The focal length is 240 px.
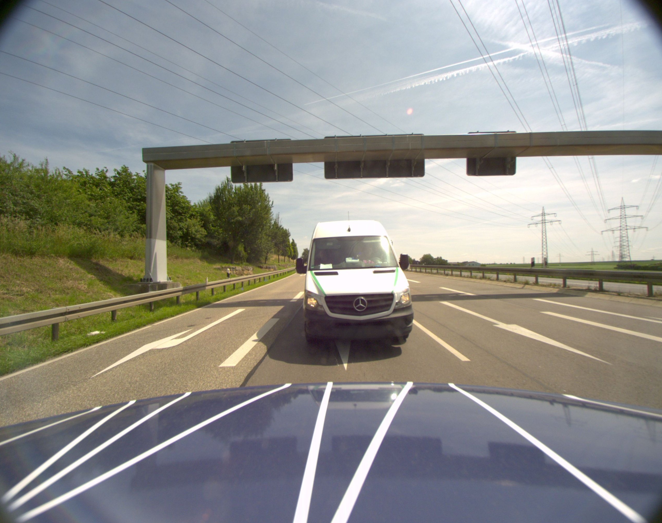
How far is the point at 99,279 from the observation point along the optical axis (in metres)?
9.31

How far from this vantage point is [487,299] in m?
9.21

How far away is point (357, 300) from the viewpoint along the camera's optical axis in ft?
12.0

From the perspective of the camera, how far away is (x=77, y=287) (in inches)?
319

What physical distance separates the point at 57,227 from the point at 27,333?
8.69 meters

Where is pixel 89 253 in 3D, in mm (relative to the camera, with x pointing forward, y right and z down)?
(10182, -10432, -358)

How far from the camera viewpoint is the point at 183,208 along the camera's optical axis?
1897 centimetres

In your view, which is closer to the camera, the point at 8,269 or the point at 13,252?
the point at 8,269

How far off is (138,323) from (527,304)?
39.9ft

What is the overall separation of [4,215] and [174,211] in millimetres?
10398

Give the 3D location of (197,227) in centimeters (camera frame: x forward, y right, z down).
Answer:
(1995, -1125, -289)

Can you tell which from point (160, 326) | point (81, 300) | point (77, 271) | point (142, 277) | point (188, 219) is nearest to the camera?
point (160, 326)

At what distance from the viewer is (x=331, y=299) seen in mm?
3739

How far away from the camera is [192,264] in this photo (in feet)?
54.5

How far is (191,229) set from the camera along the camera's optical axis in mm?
18680

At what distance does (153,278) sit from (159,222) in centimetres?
251

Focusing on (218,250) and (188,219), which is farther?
(218,250)

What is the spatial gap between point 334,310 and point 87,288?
983cm

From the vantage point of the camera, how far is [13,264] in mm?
7455

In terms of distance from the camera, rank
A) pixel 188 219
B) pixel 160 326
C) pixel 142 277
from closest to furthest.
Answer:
pixel 160 326 → pixel 142 277 → pixel 188 219

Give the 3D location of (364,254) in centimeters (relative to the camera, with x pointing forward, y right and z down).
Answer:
(576, 83, -17)

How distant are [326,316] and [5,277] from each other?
32.5 ft

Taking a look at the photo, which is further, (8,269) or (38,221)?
(38,221)
